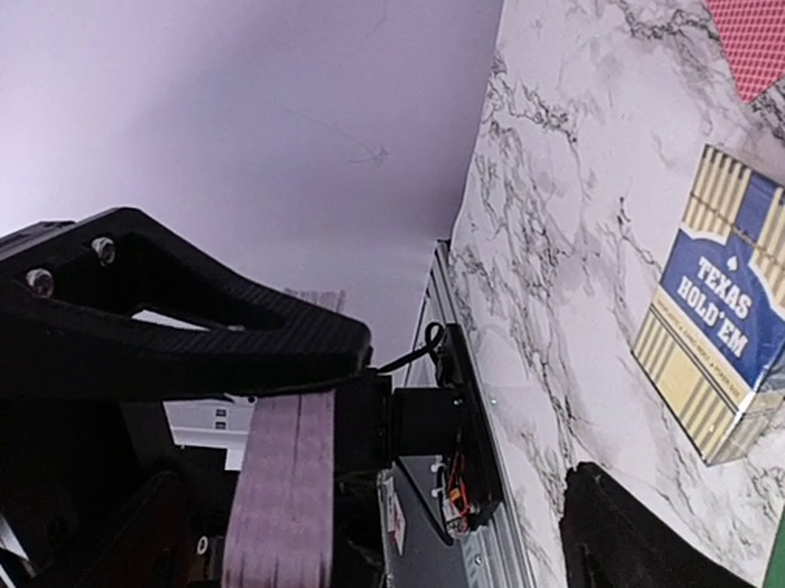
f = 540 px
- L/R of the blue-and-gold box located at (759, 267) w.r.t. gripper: right
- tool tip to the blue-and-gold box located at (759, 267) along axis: 2.0 in
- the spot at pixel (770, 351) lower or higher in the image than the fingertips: higher
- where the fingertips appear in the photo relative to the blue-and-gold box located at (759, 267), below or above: below
